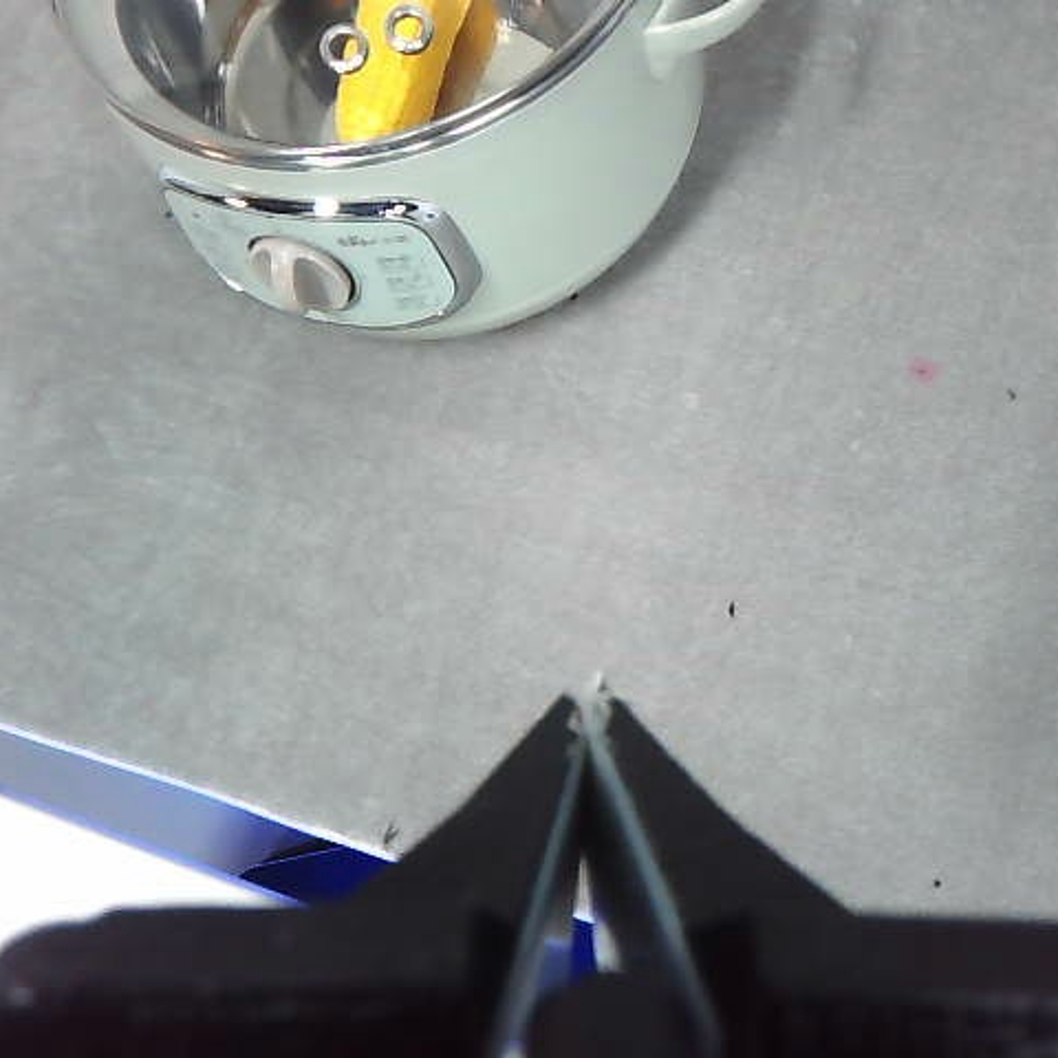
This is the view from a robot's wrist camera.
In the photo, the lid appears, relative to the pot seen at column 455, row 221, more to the left.
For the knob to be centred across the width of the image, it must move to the right.
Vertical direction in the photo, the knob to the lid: up.
